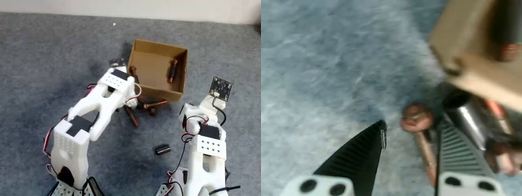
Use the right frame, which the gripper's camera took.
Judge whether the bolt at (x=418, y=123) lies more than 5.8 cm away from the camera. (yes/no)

Yes.

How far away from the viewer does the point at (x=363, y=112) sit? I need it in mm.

About 117 mm.

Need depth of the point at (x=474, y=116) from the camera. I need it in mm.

About 100 mm.

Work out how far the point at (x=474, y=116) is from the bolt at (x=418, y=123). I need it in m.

About 0.031 m.

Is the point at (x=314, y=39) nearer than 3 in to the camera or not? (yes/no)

No.

